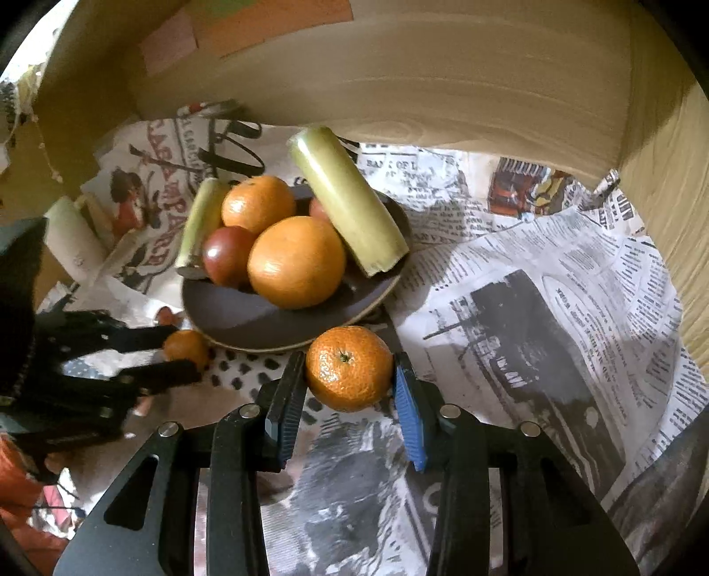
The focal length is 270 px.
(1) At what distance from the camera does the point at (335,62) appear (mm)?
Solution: 232 millimeters
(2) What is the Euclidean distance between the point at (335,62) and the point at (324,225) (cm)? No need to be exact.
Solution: 23 centimeters
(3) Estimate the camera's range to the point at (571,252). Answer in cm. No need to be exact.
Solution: 19 centimeters
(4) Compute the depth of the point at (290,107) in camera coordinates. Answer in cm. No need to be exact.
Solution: 30 centimeters
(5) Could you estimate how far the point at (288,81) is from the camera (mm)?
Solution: 266 millimeters
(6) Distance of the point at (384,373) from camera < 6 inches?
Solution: yes
